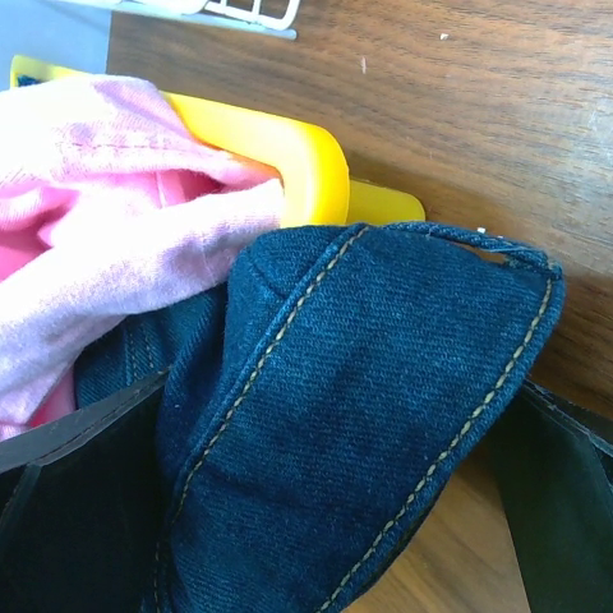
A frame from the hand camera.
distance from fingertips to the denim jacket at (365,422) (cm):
5.7
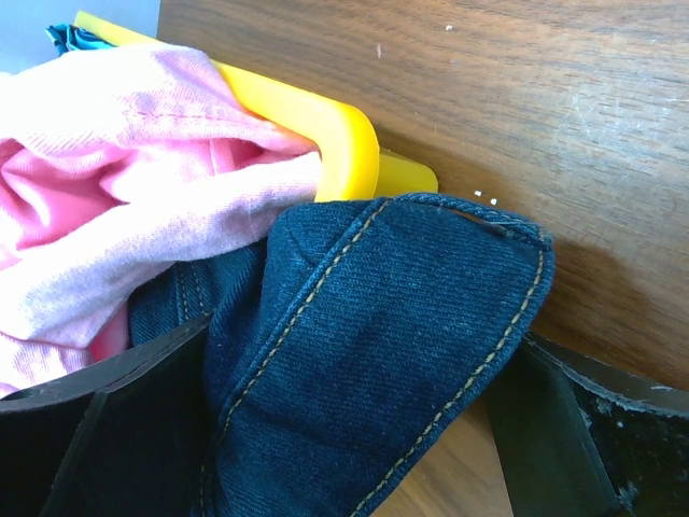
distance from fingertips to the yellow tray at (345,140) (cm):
6.4
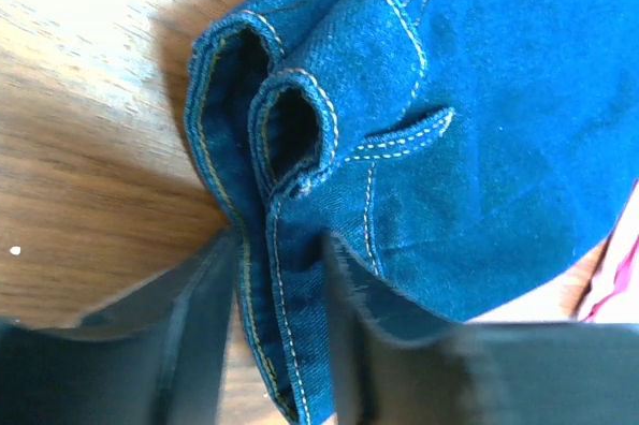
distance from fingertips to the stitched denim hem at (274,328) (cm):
3.5
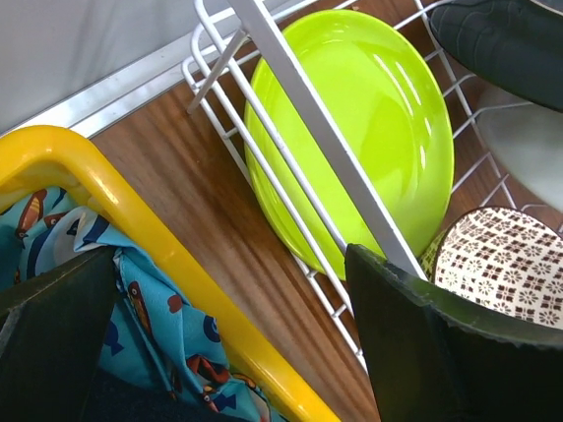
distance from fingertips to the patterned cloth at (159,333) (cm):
3.9
